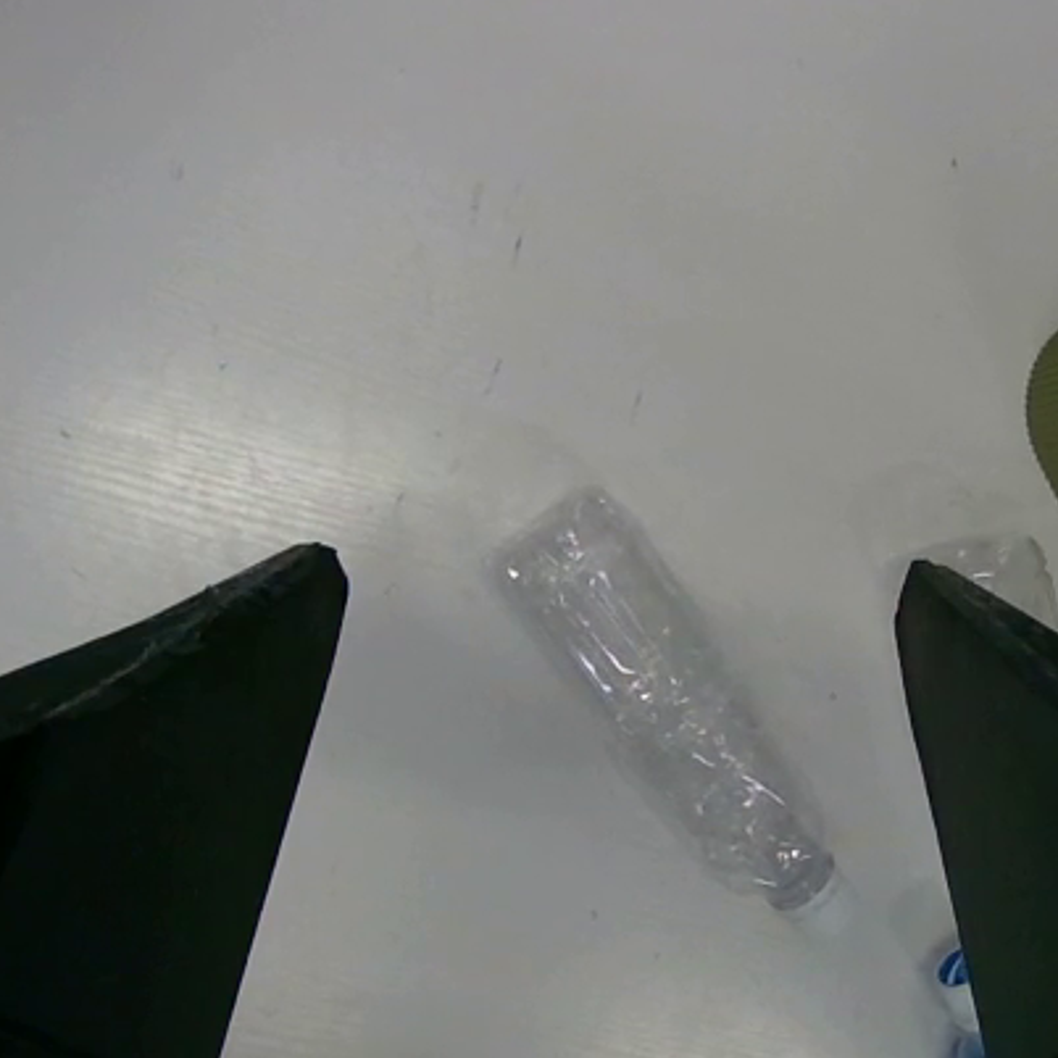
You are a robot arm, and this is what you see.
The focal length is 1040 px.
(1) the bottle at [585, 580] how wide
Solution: It's about 5.9 cm across.
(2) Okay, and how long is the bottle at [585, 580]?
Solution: I'd guess 19.7 cm.
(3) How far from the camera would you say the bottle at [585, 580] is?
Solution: 44.7 cm from the camera.
